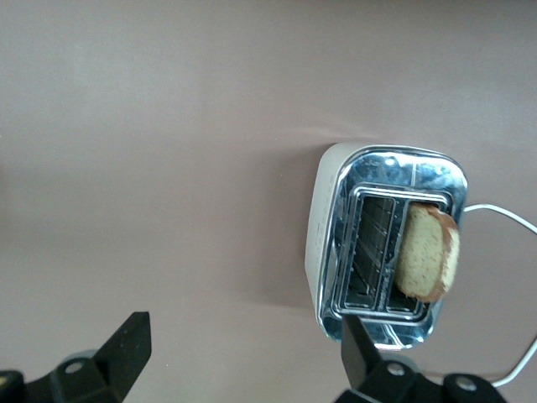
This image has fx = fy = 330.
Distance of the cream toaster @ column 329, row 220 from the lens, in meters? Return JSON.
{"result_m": 0.378}
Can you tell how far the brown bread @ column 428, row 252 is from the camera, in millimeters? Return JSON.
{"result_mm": 350}
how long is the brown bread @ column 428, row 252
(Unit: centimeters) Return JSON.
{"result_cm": 10.3}
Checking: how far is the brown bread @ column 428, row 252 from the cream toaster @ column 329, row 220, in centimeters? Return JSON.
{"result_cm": 11.1}
